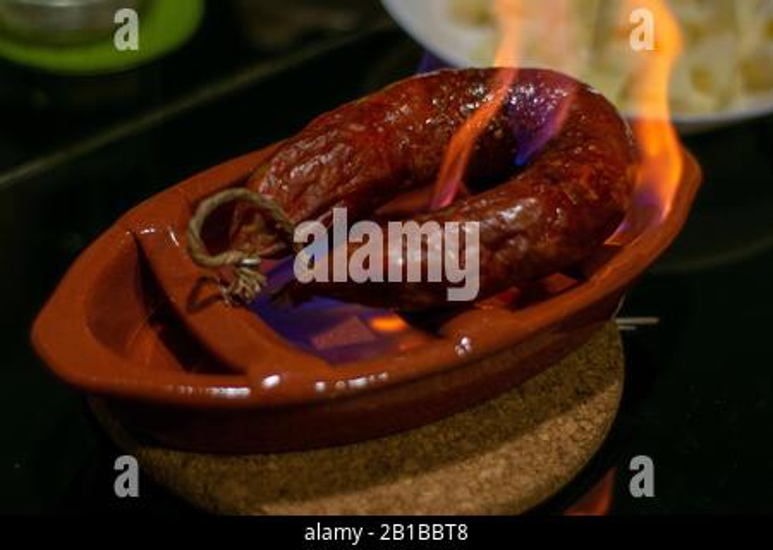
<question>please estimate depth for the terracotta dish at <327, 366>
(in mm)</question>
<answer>Somewhere near 566 mm.</answer>
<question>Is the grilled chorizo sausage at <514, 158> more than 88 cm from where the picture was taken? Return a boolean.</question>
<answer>false</answer>
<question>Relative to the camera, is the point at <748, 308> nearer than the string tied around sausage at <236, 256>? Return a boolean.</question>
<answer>false</answer>
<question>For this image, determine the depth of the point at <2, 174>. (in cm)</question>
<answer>77.1 cm or so.</answer>
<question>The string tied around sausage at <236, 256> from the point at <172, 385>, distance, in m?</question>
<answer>I get 0.052 m.</answer>
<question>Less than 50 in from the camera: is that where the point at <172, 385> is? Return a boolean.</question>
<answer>true</answer>
